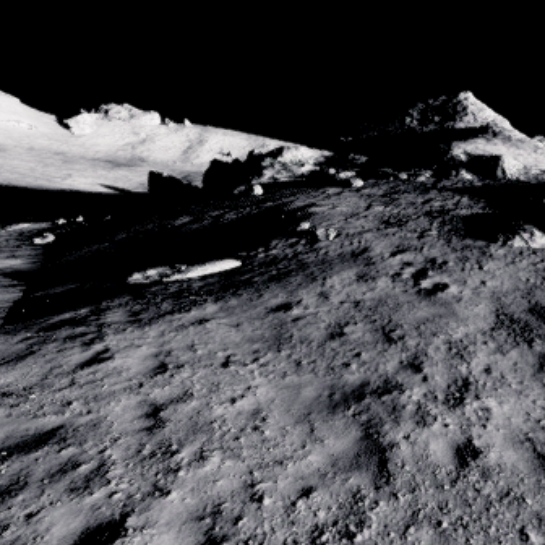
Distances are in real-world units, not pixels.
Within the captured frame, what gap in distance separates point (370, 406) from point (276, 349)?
252 centimetres

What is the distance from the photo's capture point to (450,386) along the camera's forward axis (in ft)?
26.1

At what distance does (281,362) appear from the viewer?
29.4 ft

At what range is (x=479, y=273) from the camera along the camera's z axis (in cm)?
1429

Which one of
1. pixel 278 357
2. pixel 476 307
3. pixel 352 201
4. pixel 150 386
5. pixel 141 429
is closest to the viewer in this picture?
pixel 141 429

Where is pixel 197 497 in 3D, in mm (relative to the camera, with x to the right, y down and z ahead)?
(-710, 2303, 5644)

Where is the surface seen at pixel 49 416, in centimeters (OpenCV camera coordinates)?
(-272, 180, 723)

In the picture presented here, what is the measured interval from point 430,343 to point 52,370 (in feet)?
20.8

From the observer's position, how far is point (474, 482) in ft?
18.9

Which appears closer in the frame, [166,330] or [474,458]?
[474,458]

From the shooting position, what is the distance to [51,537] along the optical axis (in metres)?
5.15

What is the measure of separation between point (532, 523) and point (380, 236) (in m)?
13.8

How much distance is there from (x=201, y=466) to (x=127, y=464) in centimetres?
81

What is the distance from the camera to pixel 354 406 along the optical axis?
7444 mm

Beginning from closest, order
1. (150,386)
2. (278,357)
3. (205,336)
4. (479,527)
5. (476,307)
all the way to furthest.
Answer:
(479,527) < (150,386) < (278,357) < (205,336) < (476,307)

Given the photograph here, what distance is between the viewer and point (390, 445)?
255 inches

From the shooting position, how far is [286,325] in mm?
10707

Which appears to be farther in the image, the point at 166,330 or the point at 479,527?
the point at 166,330

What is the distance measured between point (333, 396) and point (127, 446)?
2849 millimetres

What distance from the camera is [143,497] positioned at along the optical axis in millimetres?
5665

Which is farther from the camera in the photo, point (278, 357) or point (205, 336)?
point (205, 336)

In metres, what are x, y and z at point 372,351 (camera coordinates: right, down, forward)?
(1.87, 1.43, 9.33)

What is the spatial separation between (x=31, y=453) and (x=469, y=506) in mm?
4866
